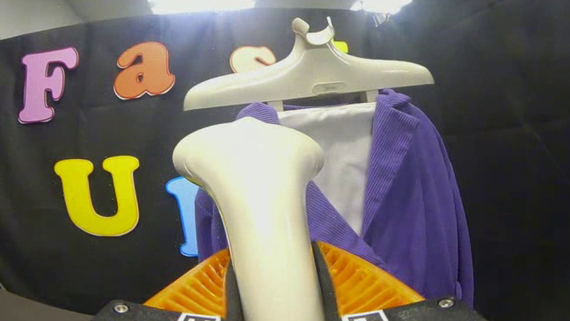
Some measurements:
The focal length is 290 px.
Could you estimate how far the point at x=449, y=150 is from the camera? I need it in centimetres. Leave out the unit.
78.4
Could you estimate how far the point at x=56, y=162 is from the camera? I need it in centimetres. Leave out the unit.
74.4
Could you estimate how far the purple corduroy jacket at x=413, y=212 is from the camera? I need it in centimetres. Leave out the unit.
32.5
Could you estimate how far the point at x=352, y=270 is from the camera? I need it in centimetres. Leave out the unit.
11.3
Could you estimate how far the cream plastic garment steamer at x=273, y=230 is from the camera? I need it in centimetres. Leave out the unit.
12.6
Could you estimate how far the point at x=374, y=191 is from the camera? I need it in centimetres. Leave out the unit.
32.8
